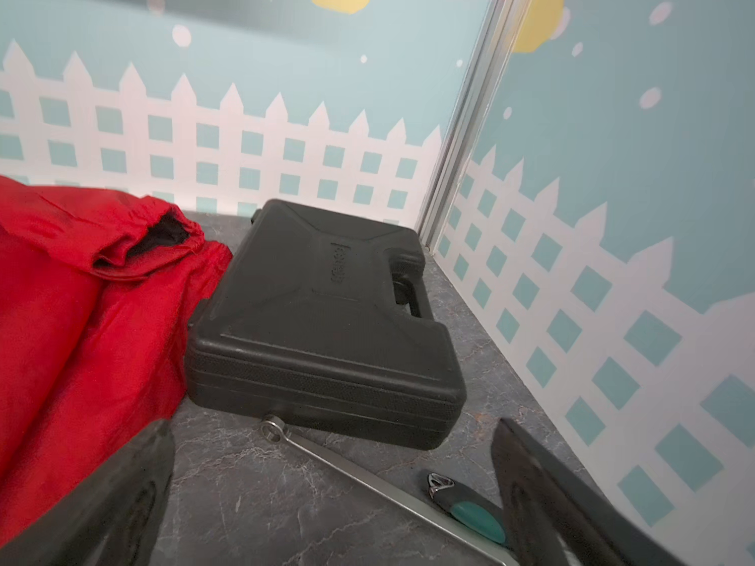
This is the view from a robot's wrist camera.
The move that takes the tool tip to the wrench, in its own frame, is 16 millimeters right, 128 millimeters down and 76 millimeters forward.
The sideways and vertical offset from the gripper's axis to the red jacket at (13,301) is 198 millimeters left and 29 millimeters down.
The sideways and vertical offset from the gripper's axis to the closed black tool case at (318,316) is 13 millimeters left and 62 millimeters down.
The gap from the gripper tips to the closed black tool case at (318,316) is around 156 millimeters.
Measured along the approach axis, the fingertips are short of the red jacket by 110 millimeters.
